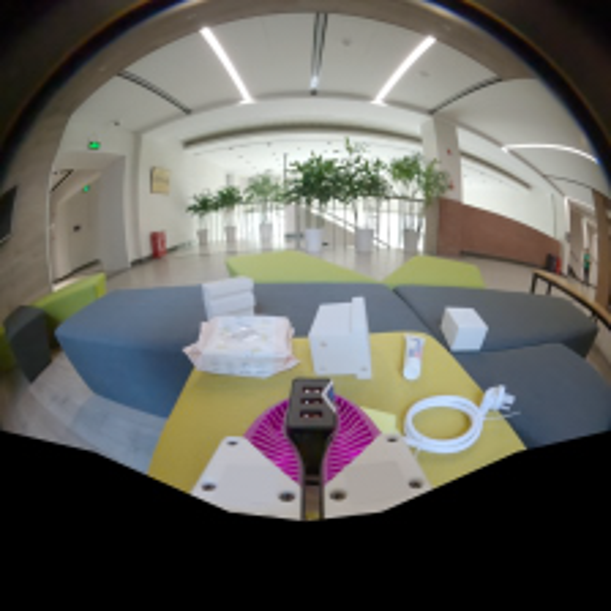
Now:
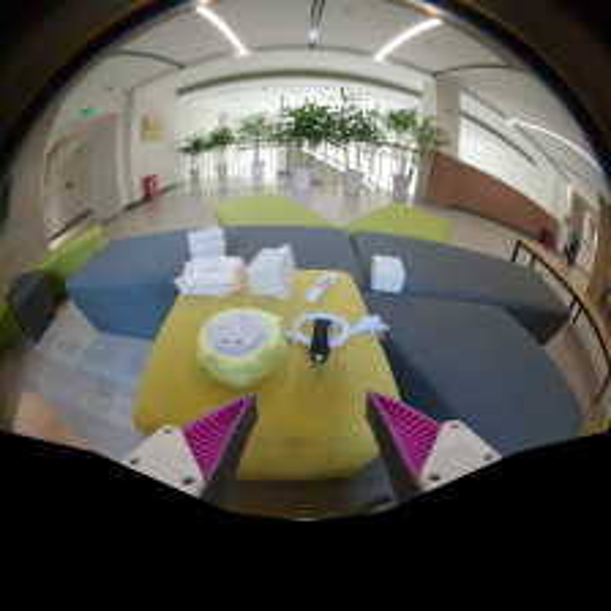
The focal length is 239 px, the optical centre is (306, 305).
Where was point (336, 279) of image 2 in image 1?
[424, 343]
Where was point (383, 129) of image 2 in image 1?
[389, 181]
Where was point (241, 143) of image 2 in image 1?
[249, 203]
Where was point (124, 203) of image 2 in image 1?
[131, 257]
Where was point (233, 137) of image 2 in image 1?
[240, 197]
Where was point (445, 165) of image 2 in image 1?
[452, 210]
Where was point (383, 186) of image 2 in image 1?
[390, 244]
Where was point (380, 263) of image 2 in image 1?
[457, 316]
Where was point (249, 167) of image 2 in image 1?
[257, 230]
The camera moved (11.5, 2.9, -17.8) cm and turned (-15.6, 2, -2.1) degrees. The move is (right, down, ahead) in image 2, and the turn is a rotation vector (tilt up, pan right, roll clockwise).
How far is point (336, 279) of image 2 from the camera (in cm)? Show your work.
Same point in image 1: (424, 343)
Lens distortion: too large to triangulate
Depth ≈ 56.6 cm
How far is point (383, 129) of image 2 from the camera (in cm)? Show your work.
Same point in image 1: (389, 181)
Lens distortion: too large to triangulate
Depth ≈ 319.5 cm
